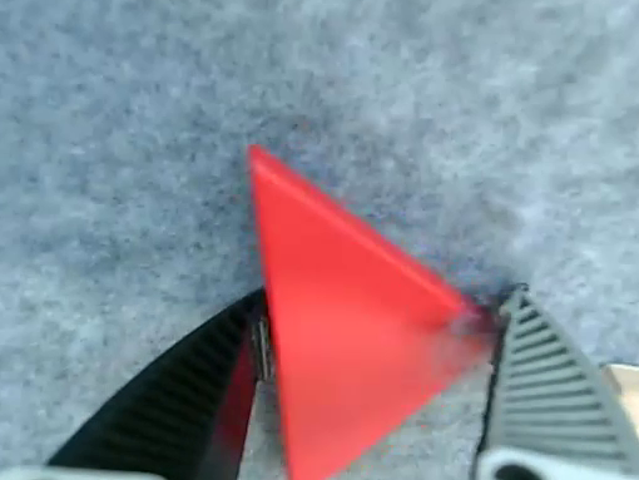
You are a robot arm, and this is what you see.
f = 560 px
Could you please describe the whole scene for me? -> A red triangular object sits between the two ribbed fingers of a gripper, one dark and one grey. Behind it is a mottled grey surface, and a small part of something beige shows at the right edge.
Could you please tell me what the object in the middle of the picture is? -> It is a red triangular object.
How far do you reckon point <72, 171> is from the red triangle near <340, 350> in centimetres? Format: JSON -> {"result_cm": 6.2}
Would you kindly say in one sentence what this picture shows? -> The picture shows a close-up of a gripper with a red triangular object between its fingers, above a mottled grey surface.
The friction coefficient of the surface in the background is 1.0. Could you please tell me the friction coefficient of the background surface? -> It is 1.0.
